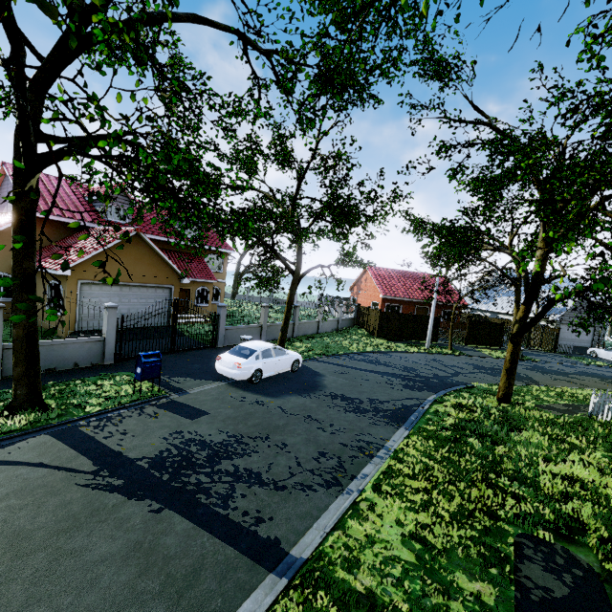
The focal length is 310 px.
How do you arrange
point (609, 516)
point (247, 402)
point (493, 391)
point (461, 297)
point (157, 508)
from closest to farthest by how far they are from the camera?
point (157, 508), point (609, 516), point (247, 402), point (493, 391), point (461, 297)

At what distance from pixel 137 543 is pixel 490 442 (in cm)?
918

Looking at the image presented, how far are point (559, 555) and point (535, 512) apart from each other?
32.1 inches

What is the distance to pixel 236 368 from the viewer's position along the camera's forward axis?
39.3ft

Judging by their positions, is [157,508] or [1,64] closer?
[1,64]

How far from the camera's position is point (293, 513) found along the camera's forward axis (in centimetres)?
585

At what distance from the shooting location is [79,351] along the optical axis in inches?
464

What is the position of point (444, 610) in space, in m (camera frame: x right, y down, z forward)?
(1.93, 4.25, 4.27)

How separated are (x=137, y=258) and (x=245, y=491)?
49.9ft

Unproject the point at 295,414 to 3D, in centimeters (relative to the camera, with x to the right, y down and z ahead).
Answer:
(-33, 361, 1016)

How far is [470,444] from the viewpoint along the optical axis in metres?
9.30

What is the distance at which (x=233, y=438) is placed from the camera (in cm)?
824

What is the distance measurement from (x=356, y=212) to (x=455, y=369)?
1161cm

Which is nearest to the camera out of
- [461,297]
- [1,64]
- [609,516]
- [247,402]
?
[1,64]

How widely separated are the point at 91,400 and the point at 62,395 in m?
0.93

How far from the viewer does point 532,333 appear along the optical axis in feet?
109

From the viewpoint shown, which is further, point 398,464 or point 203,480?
point 398,464

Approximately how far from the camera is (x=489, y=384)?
16.5 metres

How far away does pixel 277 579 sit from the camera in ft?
15.0

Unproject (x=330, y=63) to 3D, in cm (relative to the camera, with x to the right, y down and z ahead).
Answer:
(99, -985, 1244)

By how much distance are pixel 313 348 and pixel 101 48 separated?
17059 mm

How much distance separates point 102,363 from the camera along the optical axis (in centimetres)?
1252

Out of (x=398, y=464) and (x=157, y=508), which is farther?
(x=398, y=464)
